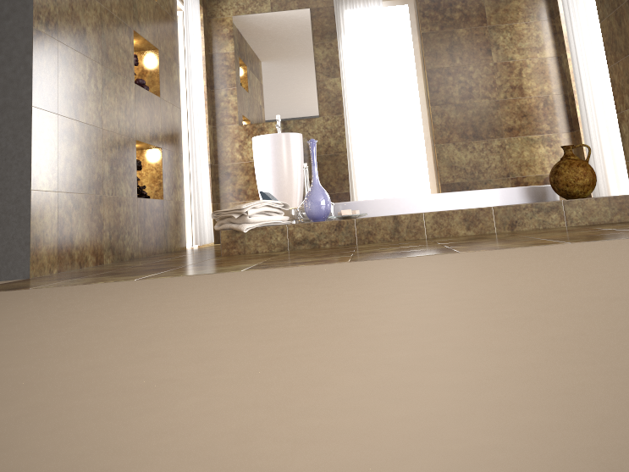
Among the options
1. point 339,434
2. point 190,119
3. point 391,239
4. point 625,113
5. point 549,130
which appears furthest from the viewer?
point 549,130

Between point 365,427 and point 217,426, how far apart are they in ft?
0.35

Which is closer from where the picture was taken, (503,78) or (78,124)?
(78,124)

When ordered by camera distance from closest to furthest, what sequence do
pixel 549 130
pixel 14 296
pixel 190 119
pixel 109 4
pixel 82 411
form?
pixel 82 411
pixel 14 296
pixel 109 4
pixel 190 119
pixel 549 130

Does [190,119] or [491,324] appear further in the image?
[190,119]

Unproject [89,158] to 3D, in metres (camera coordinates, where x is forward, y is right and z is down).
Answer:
(3.81, -1.16, -0.39)

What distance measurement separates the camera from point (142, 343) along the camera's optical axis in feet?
3.29

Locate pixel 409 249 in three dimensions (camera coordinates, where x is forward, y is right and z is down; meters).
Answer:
(2.76, 0.34, 0.04)

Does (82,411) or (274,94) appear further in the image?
(274,94)

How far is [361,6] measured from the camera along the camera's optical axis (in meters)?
6.81

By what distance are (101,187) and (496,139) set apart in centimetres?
400

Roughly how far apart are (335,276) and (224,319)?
2.18 feet

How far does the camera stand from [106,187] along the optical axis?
160 inches

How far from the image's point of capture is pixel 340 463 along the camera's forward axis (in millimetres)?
460

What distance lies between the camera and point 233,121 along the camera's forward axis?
6.94 metres

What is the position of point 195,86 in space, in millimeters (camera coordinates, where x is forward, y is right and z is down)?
(6044, -1003, -1214)

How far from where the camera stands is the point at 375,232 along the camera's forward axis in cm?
367

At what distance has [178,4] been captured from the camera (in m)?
6.48

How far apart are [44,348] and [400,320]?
1.53 feet

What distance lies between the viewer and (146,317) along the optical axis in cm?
131

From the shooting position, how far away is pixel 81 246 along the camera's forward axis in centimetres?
371

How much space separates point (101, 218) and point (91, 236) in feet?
0.54

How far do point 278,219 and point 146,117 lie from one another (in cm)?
157
